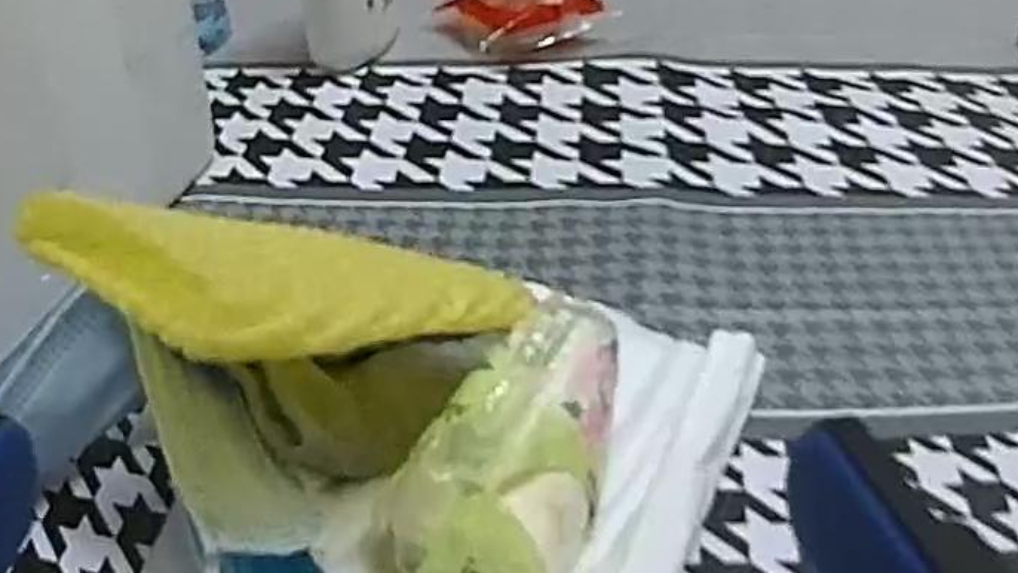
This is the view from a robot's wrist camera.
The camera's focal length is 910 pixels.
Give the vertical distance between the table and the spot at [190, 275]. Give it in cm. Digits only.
9
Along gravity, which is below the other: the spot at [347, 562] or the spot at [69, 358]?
spot at [347, 562]
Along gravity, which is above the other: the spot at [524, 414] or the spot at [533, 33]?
spot at [524, 414]
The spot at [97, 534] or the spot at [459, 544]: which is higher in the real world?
spot at [459, 544]
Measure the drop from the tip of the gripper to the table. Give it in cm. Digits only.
9
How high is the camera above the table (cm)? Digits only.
18
